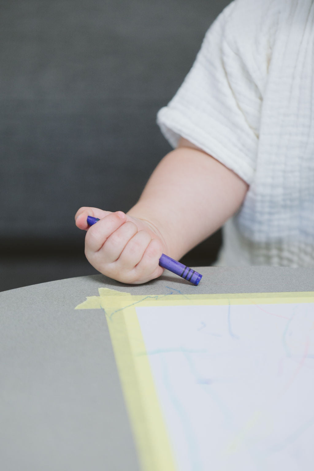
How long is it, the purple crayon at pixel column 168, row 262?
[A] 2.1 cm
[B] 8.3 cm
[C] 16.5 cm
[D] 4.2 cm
B
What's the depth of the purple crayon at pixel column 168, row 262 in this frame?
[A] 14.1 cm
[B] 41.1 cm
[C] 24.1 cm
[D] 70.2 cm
B
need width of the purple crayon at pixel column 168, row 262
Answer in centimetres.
0.7 cm
